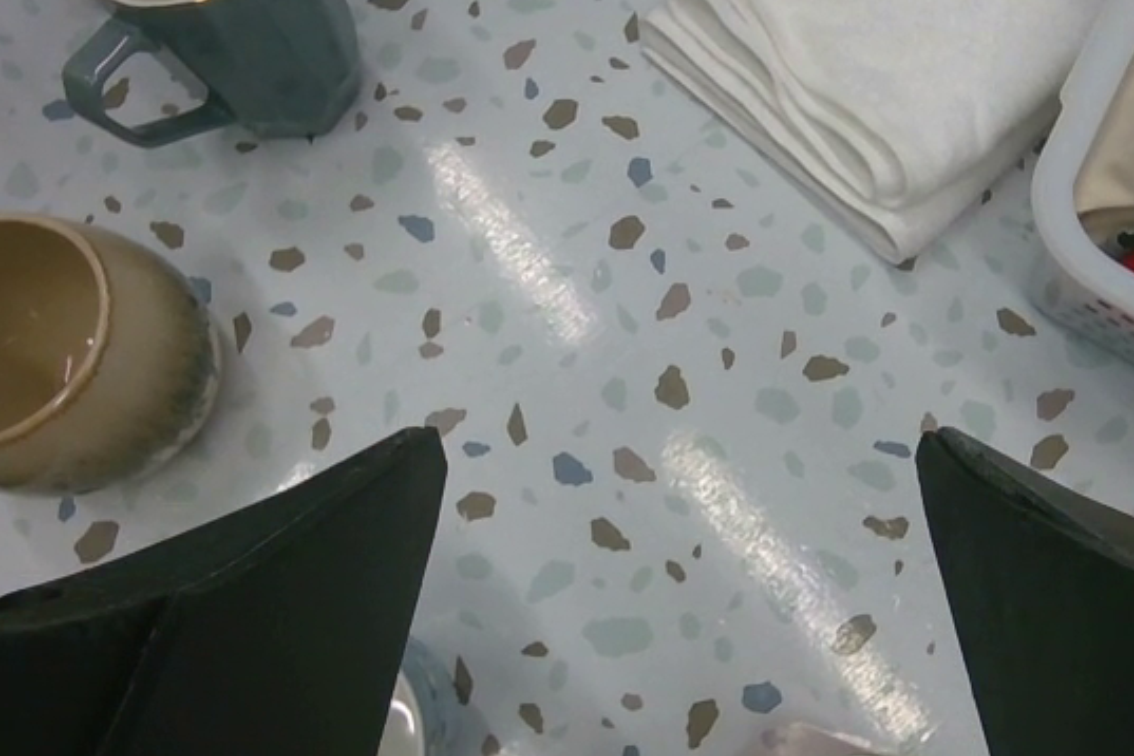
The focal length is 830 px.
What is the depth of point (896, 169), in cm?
36.0
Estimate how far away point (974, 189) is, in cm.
38.6
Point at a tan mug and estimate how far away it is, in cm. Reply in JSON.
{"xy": [106, 347], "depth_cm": 27.5}
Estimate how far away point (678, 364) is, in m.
0.373
